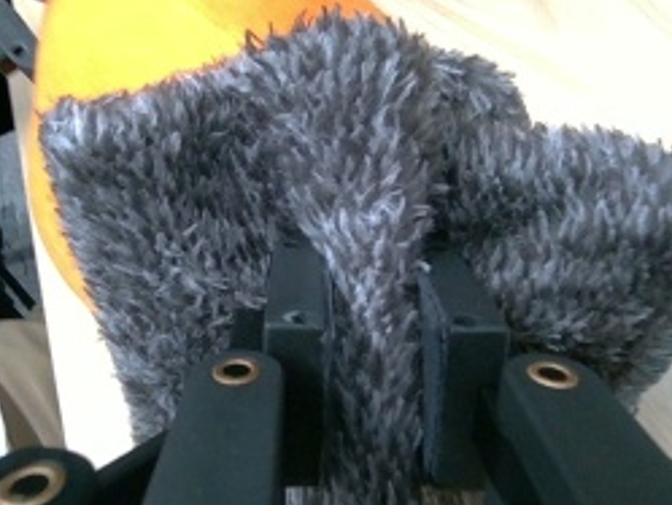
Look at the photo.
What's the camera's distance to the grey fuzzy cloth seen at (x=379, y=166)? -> 80 mm.
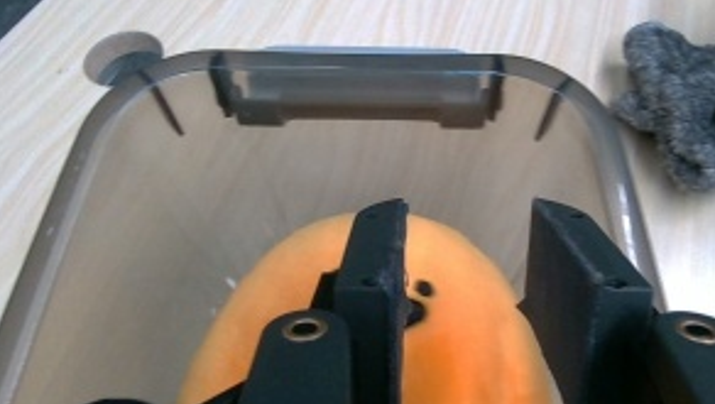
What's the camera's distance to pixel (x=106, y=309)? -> 170 mm.
